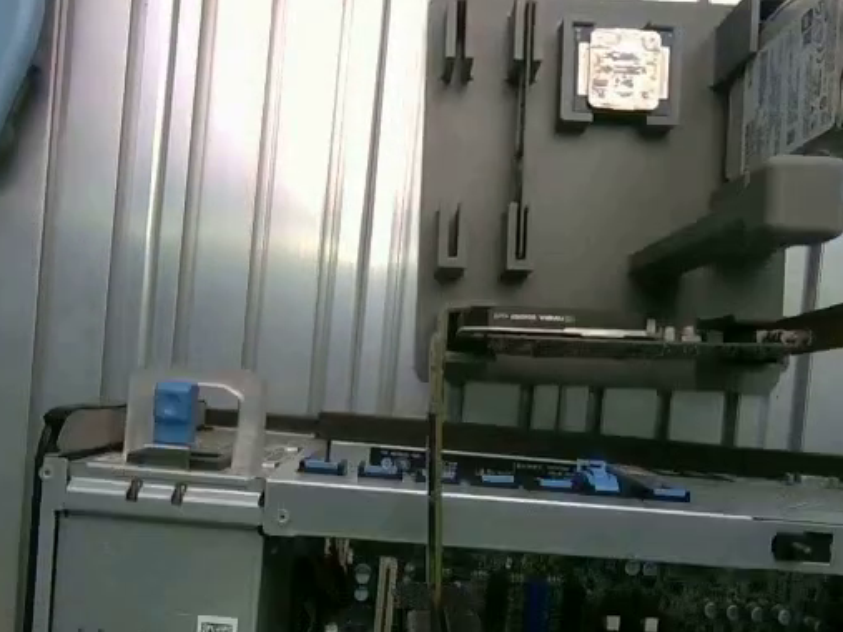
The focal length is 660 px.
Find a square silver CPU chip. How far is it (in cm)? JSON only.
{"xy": [624, 64], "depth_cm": 35.0}
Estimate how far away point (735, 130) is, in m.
0.350
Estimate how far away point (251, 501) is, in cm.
20.7
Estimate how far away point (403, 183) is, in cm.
36.8
